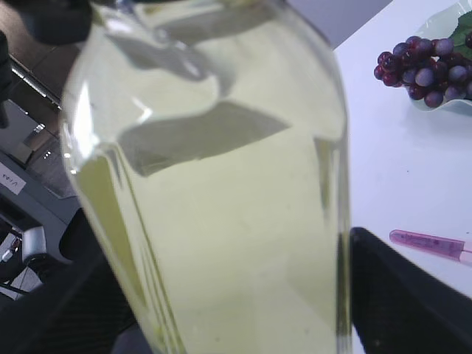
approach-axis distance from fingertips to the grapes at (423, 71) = 0.276 metres.
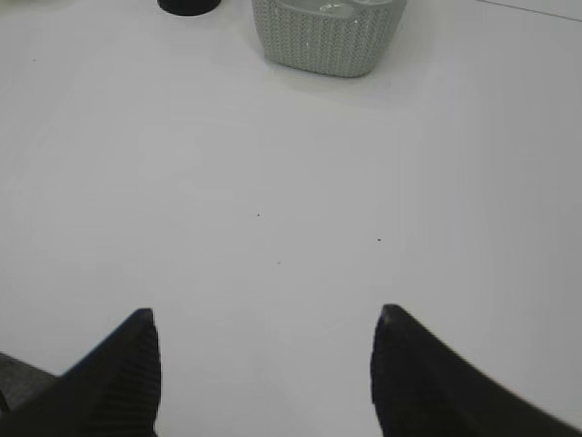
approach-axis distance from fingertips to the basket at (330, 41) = 0.392 metres.
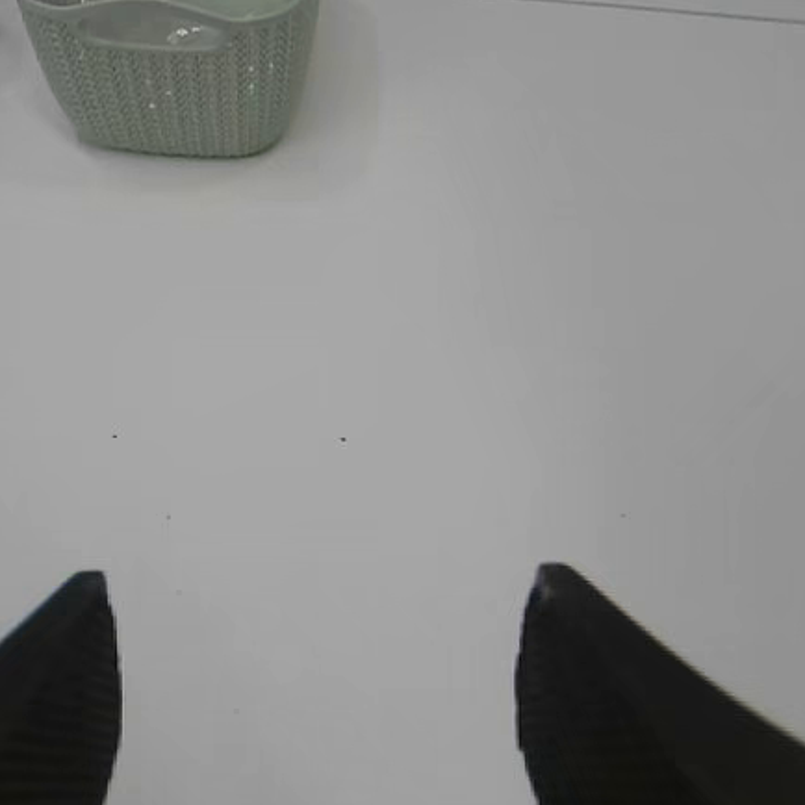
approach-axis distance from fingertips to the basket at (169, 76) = 0.393 metres.
